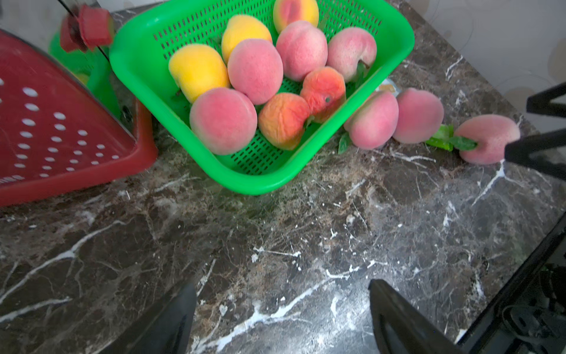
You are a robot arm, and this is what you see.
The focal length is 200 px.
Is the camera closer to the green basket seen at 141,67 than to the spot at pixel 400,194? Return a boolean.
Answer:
True
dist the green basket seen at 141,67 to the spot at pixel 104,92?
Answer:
I get 5.4 centimetres.
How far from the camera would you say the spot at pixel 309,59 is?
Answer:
It's roughly 29.8 centimetres from the lens.
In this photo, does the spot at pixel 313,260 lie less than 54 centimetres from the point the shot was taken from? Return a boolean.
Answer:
True
